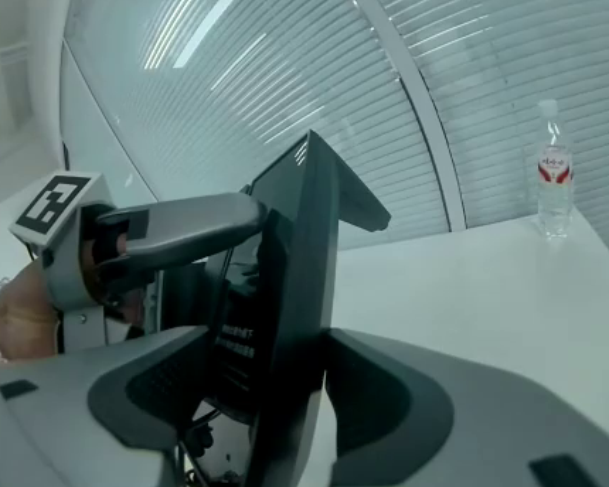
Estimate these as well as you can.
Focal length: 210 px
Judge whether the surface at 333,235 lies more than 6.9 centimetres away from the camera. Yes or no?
Yes

